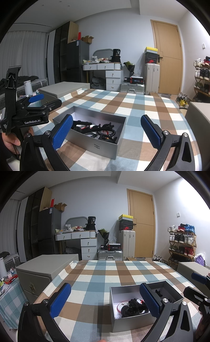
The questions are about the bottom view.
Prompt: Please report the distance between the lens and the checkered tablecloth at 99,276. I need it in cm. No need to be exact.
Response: about 38 centimeters

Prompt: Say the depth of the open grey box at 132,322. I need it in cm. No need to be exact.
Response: about 11 centimeters

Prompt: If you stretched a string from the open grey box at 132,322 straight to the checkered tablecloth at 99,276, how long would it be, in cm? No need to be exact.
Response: about 28 centimeters

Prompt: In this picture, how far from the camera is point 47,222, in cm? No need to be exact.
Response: about 136 centimeters

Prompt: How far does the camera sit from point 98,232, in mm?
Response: about 1967 millimeters

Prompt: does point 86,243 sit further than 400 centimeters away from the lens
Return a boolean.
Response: false

